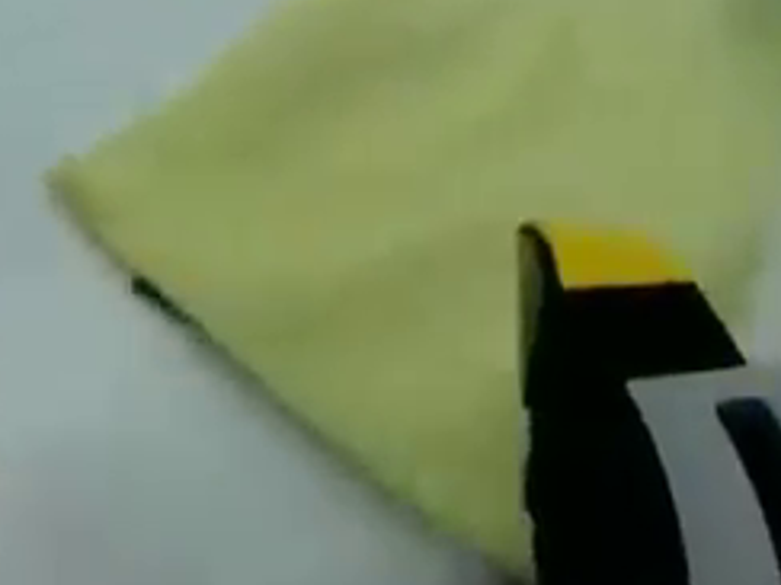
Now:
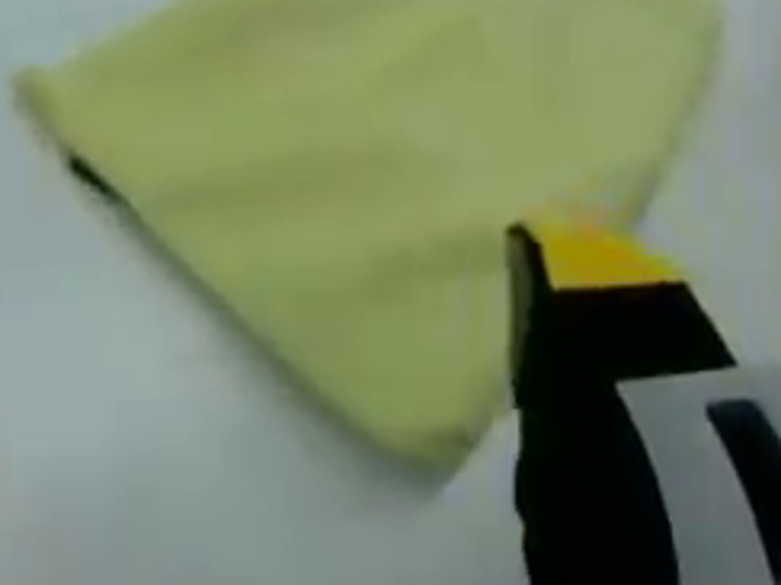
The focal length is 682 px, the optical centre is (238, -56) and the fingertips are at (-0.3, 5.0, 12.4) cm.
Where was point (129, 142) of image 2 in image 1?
[193, 245]
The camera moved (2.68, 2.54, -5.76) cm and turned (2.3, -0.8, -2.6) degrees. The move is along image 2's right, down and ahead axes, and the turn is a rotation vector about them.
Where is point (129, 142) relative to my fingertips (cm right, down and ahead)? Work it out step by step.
Same point in image 1: (193, 245)
Lens distortion: too large to triangulate
Estimated depth ≈ 24.3 cm
Right of the camera ≈ -4.0 cm
Down from the camera ≈ 7.3 cm
From the fingertips = (right, down, depth) − fingertips = (-4.0, 7.3, 24.3) − (-0.3, 5.0, 12.4) = (-3.7, 2.3, 11.9) cm
Is that point where the fingertips would close? no
